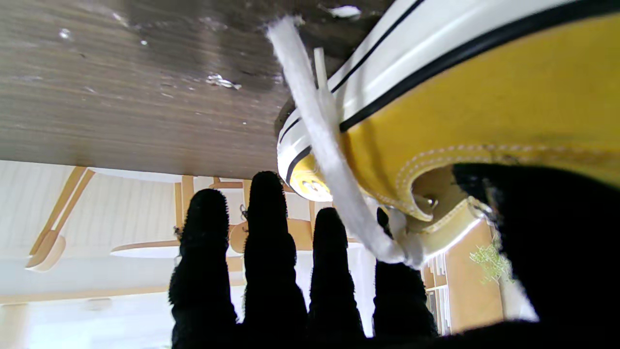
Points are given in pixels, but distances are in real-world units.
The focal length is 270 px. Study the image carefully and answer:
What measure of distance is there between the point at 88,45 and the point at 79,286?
1.201ft

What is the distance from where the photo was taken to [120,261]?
357 mm

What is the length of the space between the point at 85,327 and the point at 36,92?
13.05 inches

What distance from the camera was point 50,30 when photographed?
0.285ft

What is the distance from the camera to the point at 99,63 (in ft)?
0.344

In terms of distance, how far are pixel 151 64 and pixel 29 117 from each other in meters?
0.107

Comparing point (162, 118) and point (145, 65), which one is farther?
point (162, 118)

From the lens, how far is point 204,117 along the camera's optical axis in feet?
0.513

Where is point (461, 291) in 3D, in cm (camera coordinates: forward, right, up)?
(52.1, 30.5, -22.3)

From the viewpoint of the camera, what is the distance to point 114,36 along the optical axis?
0.091 meters

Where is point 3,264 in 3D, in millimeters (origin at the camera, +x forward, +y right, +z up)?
(306, -362, -102)

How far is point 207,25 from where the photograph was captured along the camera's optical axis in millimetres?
86

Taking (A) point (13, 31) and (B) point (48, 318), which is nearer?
(A) point (13, 31)

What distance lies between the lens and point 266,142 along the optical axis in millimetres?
201

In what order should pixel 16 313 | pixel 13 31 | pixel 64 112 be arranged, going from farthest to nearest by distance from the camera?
pixel 16 313
pixel 64 112
pixel 13 31

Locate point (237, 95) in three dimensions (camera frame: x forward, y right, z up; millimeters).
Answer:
(132, -35, 42)

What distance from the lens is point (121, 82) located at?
0.387 ft

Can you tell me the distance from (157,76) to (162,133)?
0.241ft

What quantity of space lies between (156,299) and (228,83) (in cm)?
36.0

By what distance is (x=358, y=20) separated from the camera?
0.281 ft

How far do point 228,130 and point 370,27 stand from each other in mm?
115

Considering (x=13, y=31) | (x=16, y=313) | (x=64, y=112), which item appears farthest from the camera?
(x=16, y=313)
